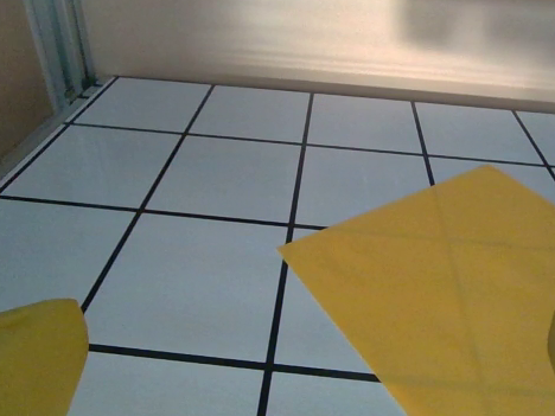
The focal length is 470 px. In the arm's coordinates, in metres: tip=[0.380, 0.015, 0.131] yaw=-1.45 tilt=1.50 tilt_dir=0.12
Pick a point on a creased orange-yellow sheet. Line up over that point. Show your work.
Creased orange-yellow sheet: pixel (445, 281)
Where the gripper would land: below the image
Offset right in the image ≈ 0.084 m
Offset up in the image ≈ 0.133 m
Image right, in the arm's axes = (cos(yaw), sin(yaw)) = (cos(-1.45), sin(-1.45)) = (0.121, -0.993)
Image up, in the arm's axes = (-sin(yaw), cos(yaw)) = (0.993, 0.121)
Move = offset right · image right + offset up · image up = 0.084 · (0.121, -0.993) + 0.133 · (0.993, 0.121) = (0.142, -0.067) m
Target = tip + move = (0.380, 0.015) + (0.142, -0.067) = (0.522, -0.052) m
Length of the move = √(0.142² + (-0.067)²) = 0.157 m
Lined up before the move (within 0.02 m)? 0.157 ≥ 0.02, so no
